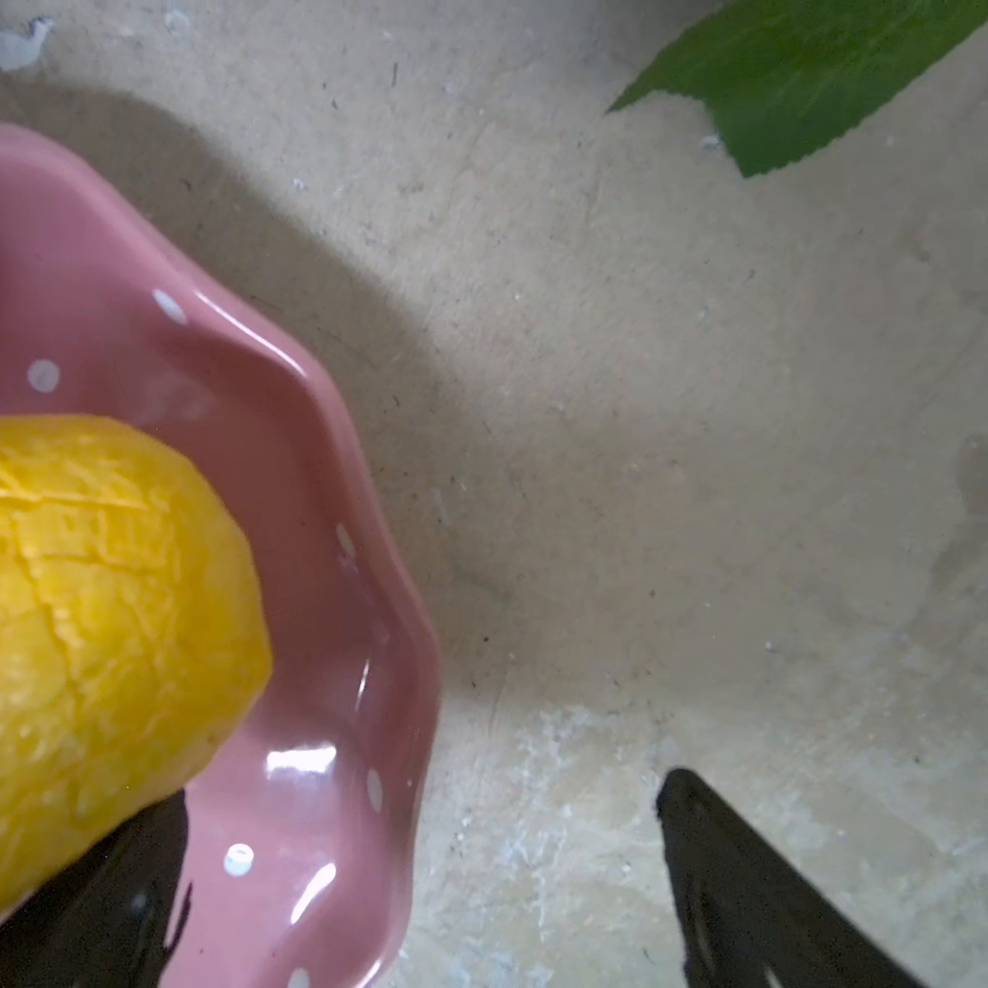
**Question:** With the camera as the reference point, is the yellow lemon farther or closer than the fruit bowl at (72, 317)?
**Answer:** closer

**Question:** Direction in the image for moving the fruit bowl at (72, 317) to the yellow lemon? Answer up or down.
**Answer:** down

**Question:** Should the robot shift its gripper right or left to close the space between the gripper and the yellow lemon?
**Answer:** left

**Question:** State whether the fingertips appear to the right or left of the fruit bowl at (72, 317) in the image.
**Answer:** right

